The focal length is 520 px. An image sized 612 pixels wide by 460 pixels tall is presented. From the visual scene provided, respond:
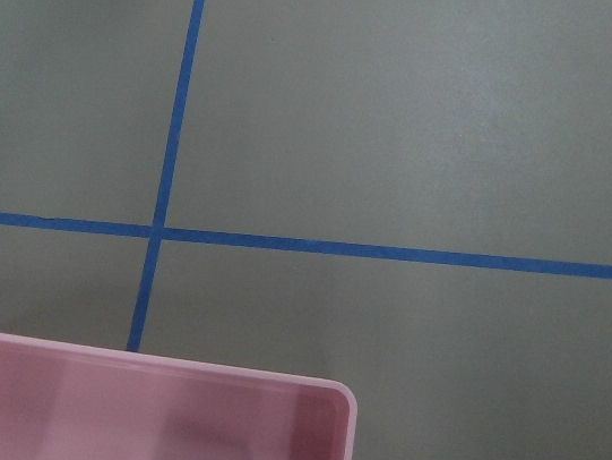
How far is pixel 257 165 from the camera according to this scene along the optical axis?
436 mm

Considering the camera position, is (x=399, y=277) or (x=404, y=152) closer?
(x=399, y=277)

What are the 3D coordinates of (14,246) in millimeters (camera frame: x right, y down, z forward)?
(-240, 14, 430)

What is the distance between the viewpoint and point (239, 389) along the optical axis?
1.255ft

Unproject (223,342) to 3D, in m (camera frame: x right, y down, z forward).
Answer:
(-0.063, 0.086, 0.397)

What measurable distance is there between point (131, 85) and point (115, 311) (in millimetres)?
200

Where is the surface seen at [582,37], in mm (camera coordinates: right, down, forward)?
(239, -166, 451)

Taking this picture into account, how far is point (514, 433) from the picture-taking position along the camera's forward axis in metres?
0.367

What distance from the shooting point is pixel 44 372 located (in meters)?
0.395

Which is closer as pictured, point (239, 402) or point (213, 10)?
point (239, 402)

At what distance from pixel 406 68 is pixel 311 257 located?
0.187 m

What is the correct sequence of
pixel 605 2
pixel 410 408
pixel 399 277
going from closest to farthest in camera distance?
pixel 410 408
pixel 399 277
pixel 605 2

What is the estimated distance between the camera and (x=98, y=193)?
1.439 ft

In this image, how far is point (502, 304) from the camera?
0.392 meters

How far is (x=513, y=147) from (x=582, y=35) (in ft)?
0.413

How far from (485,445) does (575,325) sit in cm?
11.0

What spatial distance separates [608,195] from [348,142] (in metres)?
0.209

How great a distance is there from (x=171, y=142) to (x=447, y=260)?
0.249 metres

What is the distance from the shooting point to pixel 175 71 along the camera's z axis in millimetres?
467

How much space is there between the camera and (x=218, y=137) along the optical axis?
0.446 meters

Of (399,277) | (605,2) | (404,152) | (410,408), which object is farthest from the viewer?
(605,2)

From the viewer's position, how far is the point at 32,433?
0.383m
